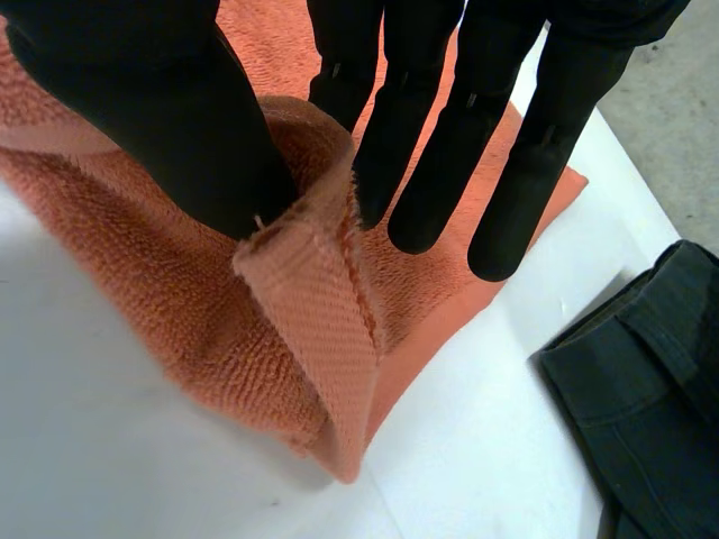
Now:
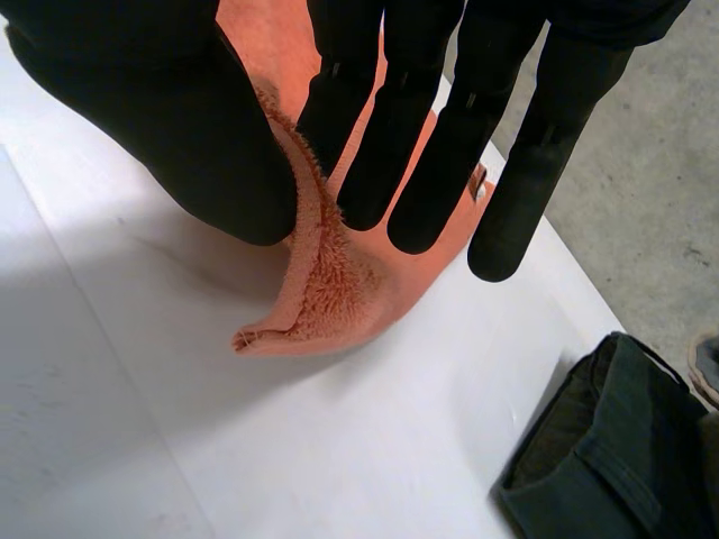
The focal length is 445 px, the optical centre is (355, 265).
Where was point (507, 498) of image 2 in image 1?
[545, 357]
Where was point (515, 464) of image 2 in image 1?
[558, 342]
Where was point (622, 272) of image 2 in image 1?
[706, 208]
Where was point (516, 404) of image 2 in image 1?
[566, 298]
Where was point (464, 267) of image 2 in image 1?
hidden
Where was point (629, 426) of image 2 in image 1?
[677, 306]
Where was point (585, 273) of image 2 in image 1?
[663, 209]
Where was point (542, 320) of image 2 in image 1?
[604, 236]
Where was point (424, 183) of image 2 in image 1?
on the gripper
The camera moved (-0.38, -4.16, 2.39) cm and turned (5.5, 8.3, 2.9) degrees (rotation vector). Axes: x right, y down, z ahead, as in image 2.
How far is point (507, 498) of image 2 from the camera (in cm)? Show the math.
Same point in image 1: (545, 357)
Lens distortion: small
Without the rotation = (545, 357) rotated by (-5.5, -8.3, -2.9) degrees = (481, 389)
Disparity in y = 389 − 498 = -109 px
Pixels from centre = 389 − 265 = 124 px
Depth = (focal length × move down − pixels from centre × move ahead) ÷ disparity = (445 × (-4.16) − 124 × 2.39) ÷ (-109) = (-1851.2 − 296.36) ÷ (-109) = -2147.56 ÷ (-109) = 19.7 cm
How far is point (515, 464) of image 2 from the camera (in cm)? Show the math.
Same point in image 1: (558, 342)
Lens distortion: small
Without the rotation = (558, 342) rotated by (-5.5, -8.3, -2.9) degrees = (492, 373)
Disparity in y = 373 − 464 = -91 px
Pixels from centre = 373 − 265 = 108 px
Depth = (focal length × move down − pixels from centre × move ahead) ÷ disparity = (445 × (-4.16) − 108 × 2.39) ÷ (-91) = (-1851.2 − 258.12) ÷ (-91) = -2109.32 ÷ (-91) = 23.2 cm
